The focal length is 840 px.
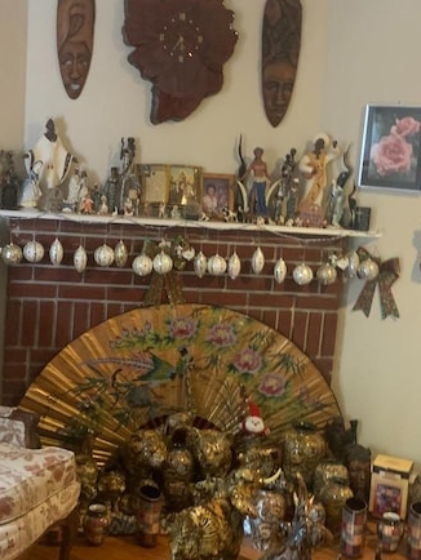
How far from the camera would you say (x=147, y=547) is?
10.1 ft

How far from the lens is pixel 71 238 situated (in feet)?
10.8

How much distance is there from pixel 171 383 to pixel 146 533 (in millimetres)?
612

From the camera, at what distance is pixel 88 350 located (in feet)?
10.9

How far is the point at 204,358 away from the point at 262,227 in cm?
58

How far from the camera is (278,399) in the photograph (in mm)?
3537

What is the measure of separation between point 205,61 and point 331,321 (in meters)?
1.20

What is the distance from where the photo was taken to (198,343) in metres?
3.44

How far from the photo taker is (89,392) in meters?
3.34

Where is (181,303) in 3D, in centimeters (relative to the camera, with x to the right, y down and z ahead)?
(-12, 10, 342)

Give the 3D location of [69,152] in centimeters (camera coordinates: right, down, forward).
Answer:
(-57, -51, 334)

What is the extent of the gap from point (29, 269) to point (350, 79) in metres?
1.52

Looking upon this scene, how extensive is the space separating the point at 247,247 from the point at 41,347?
3.02ft

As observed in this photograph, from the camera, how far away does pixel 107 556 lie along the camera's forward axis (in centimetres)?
301

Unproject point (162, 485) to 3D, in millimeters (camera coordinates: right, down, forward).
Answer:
(-186, 782, 3235)

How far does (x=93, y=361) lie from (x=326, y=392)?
3.22ft

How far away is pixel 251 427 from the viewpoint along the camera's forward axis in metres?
3.39

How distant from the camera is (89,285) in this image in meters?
3.35
